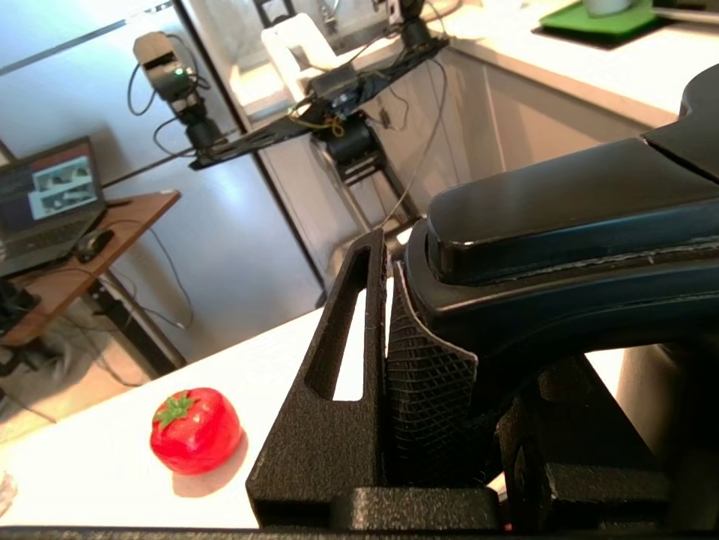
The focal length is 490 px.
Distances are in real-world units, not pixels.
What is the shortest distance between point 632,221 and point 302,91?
53.31 inches

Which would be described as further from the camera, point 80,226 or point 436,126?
point 436,126

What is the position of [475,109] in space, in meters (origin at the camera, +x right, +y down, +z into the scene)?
(0.345, -0.474, 1.421)

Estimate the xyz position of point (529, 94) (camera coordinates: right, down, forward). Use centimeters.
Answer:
(38.0, -39.1, 106.3)

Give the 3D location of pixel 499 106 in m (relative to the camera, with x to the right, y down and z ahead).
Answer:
(0.366, -0.427, 1.247)

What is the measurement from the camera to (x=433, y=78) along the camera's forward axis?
151.7 centimetres

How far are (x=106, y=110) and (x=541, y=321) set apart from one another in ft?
5.381

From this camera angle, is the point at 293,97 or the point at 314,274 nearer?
the point at 293,97

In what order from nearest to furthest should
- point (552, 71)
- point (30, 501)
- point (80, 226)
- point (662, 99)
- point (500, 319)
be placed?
point (500, 319), point (30, 501), point (662, 99), point (552, 71), point (80, 226)

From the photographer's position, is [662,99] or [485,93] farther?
[485,93]

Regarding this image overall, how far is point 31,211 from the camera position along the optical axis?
135.0cm

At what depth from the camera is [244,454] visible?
463 mm

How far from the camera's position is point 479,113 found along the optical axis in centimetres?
140.8

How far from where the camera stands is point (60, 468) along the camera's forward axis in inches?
21.01

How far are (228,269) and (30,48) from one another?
0.858 metres

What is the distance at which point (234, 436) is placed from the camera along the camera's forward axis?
1.499 feet

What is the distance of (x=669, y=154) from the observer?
0.075m

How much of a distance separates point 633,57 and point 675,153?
3.044ft

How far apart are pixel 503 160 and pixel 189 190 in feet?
3.317

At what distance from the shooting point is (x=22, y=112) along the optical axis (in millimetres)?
1413

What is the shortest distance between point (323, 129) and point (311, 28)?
274mm

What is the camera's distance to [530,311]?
6.5 cm

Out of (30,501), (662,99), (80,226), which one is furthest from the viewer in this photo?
(80,226)
